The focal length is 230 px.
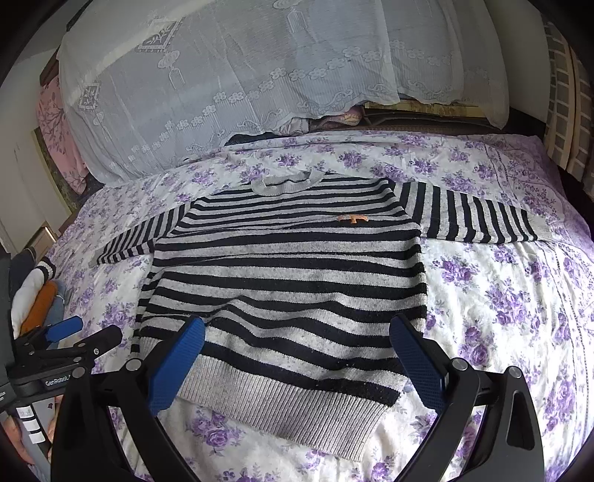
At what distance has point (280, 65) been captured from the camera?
0.51 metres

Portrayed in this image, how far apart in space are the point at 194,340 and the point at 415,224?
0.930ft

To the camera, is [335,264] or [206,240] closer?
[335,264]

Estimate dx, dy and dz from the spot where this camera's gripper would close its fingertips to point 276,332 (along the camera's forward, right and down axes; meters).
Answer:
(0.074, -0.021, 0.039)

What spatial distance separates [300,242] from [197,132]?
69.3cm

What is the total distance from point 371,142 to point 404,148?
8.1 centimetres

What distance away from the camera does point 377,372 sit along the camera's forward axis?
0.16 meters

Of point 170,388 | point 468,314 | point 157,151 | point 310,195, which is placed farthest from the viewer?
point 157,151

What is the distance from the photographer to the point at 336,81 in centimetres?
51.4

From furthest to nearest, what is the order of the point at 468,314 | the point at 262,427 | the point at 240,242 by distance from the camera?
1. the point at 240,242
2. the point at 468,314
3. the point at 262,427

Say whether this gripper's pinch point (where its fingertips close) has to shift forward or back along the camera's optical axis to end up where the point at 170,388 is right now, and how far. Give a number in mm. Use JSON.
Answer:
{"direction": "back", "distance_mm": 61}

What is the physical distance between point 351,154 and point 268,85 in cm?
38.3

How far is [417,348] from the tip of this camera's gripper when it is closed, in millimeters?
69

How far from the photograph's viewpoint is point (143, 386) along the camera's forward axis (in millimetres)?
57

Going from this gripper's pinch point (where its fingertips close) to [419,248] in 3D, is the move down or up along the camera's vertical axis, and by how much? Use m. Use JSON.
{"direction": "up", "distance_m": 0.040}

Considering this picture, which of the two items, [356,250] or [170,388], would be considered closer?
[170,388]

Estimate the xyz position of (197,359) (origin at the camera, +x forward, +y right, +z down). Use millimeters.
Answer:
(184, -96, 101)

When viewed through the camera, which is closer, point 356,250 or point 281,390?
point 281,390

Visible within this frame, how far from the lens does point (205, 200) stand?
18.38 inches

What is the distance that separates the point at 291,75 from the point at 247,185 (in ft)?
1.28

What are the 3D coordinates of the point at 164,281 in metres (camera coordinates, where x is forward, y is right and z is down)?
(0.277, -0.186, 0.041)

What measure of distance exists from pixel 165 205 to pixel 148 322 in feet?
1.32

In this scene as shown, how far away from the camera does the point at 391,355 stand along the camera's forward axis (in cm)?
17.3

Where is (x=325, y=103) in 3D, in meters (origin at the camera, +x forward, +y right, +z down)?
(0.570, 0.081, -0.441)

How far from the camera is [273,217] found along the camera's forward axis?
37.7cm

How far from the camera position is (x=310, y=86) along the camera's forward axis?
0.54 meters

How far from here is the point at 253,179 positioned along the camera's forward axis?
520 millimetres
